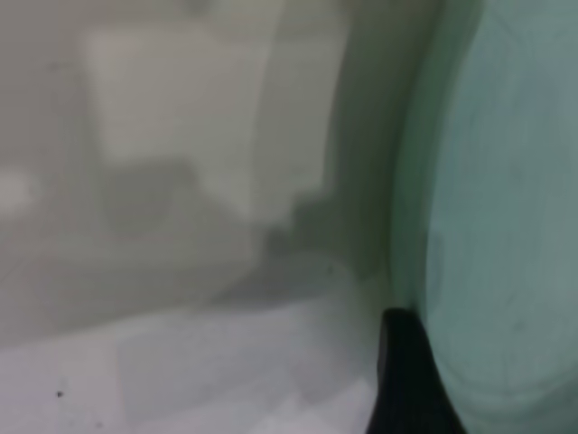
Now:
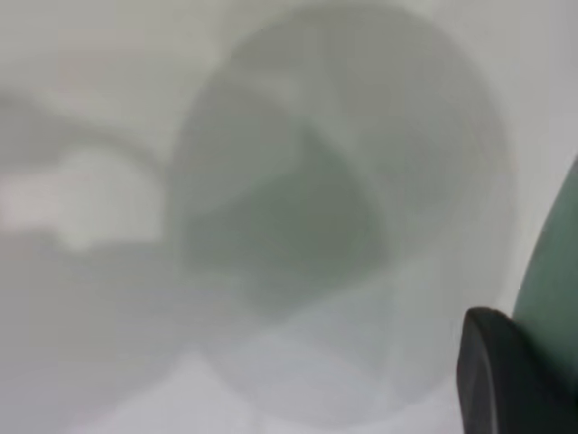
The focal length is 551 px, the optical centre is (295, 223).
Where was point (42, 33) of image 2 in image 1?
out of view
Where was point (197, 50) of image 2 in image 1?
out of view
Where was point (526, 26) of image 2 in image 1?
out of view
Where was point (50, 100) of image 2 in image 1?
out of view
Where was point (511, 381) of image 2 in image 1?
on the gripper
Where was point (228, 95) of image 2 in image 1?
out of view
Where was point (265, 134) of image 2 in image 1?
out of view
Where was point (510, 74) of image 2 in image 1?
out of view
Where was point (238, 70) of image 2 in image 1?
out of view
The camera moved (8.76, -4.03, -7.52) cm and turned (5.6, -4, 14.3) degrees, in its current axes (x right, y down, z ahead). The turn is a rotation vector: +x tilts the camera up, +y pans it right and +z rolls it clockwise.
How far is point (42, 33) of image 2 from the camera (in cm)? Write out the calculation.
Same point in image 1: out of view, so can't triangulate
Estimated depth ≈ 18.3 cm
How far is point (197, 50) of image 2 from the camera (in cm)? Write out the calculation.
Same point in image 1: out of view, so can't triangulate
Estimated depth ≈ 21.0 cm
